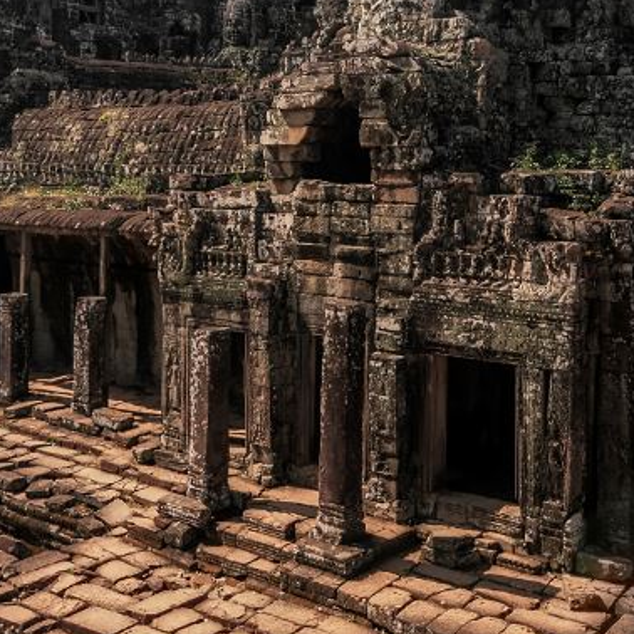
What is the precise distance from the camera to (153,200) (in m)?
15.1

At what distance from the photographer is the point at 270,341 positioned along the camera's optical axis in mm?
12032

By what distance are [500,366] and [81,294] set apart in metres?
8.27

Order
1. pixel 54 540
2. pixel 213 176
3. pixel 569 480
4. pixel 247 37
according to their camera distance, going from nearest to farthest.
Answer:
1. pixel 569 480
2. pixel 54 540
3. pixel 213 176
4. pixel 247 37

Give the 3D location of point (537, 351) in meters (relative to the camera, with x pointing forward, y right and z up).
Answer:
(9.96, 2.09, -0.29)

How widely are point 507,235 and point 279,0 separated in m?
22.5

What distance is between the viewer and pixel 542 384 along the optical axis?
10.00 meters

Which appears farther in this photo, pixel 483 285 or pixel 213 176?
pixel 213 176

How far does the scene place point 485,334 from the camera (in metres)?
10.3

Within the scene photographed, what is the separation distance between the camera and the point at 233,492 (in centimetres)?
1185

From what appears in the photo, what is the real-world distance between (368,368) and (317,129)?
291 cm

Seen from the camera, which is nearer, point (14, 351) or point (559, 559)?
point (559, 559)

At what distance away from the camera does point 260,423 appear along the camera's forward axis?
40.5ft

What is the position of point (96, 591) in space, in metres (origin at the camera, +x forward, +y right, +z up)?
(10.54, -2.12, -2.57)

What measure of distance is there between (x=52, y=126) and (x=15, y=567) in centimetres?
967

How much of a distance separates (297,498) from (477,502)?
1942 millimetres

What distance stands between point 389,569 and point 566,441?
82.0 inches

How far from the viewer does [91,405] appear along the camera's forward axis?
49.9ft

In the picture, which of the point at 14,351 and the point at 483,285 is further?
the point at 14,351

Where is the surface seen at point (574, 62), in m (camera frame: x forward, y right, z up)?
(14.38, 3.68, 3.62)

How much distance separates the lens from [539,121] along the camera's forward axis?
14558 millimetres

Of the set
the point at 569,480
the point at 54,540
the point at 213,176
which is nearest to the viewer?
the point at 569,480

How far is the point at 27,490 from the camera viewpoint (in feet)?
43.1
